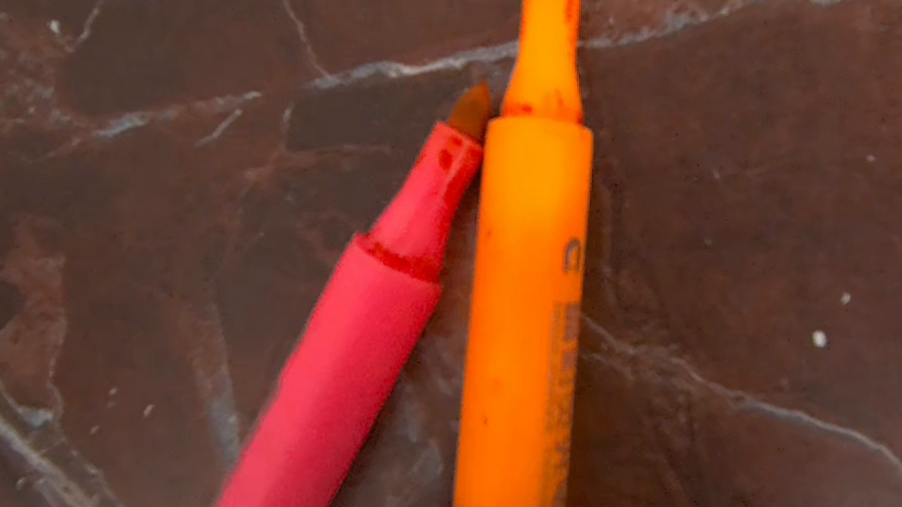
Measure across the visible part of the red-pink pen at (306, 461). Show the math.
Actual size ~ 1.4 cm
Endpoints: (254, 434), (343, 480)
Apparent size = sqrt((343 - 254)**2 + (480 - 434)**2) = 100 px
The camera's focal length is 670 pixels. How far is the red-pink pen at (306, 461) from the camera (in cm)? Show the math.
Distance = focal length * actual size / apparent size = 670 * 1.4 / 100 = 9.4 cm
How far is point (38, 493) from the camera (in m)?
0.115
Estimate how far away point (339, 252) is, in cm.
10.8
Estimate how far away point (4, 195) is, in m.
0.119
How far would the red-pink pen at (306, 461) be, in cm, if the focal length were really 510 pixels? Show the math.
Distance = focal length * actual size / apparent size = 510 * 1.4 / 100 = 7.1 cm
